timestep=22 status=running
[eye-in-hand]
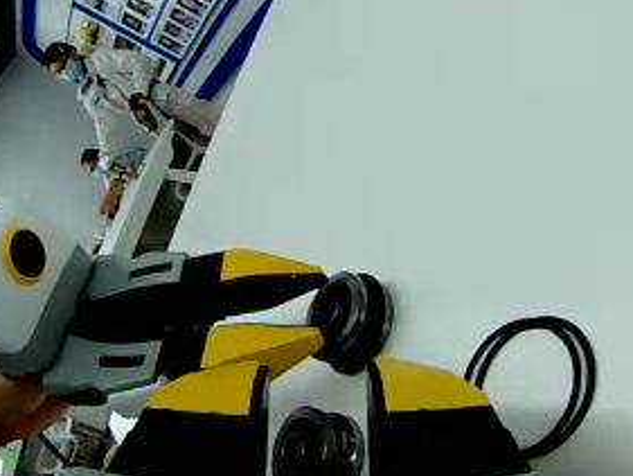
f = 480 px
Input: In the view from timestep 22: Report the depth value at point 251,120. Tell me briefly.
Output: Estimated at 59.4 cm.
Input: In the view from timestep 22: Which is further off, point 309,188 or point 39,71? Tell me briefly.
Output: Point 39,71.
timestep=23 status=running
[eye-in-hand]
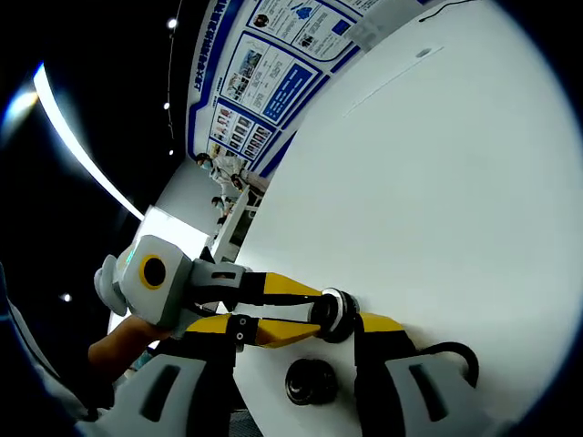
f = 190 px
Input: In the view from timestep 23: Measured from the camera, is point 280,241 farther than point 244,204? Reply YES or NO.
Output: NO
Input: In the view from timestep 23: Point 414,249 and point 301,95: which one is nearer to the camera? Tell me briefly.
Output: point 414,249
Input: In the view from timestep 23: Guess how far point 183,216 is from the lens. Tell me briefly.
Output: About 369.9 cm from the camera.
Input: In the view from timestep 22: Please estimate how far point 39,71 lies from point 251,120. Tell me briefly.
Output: Around 441.3 cm.
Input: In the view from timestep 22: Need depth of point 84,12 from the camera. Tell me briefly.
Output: About 311.3 cm.
